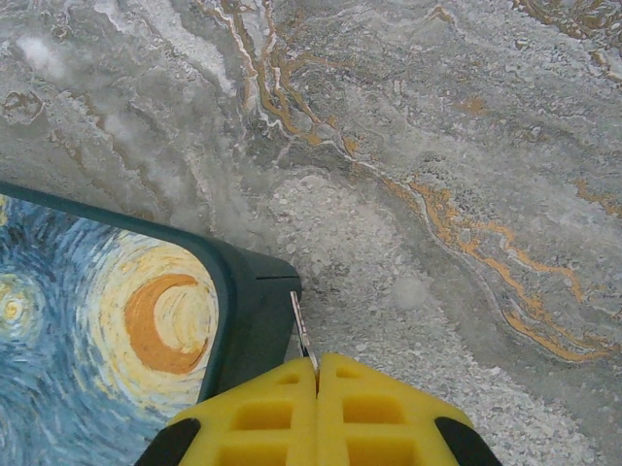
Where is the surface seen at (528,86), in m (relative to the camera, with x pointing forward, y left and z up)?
(0.140, -0.080, 0.055)

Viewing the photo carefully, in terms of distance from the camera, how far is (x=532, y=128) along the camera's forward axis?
0.453 feet

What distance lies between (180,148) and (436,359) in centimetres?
13.3

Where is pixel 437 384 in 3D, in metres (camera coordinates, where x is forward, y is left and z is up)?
(0.135, -0.045, -0.054)

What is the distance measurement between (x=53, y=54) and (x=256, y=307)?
173 mm

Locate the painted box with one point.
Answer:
[107, 320]

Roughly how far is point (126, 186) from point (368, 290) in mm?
113

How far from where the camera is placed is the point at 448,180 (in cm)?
14.1

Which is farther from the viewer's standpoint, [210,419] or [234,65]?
[234,65]

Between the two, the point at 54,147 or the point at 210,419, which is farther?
the point at 54,147

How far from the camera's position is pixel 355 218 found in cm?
14.6

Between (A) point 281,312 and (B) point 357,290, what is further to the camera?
(B) point 357,290

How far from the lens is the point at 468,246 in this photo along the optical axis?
5.43 inches

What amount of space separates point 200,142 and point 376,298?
0.319 feet

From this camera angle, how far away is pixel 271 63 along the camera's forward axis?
0.521 ft

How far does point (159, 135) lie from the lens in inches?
6.49

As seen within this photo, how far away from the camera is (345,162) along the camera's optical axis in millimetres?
149

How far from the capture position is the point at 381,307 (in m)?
0.141

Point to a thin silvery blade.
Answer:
[302,330]
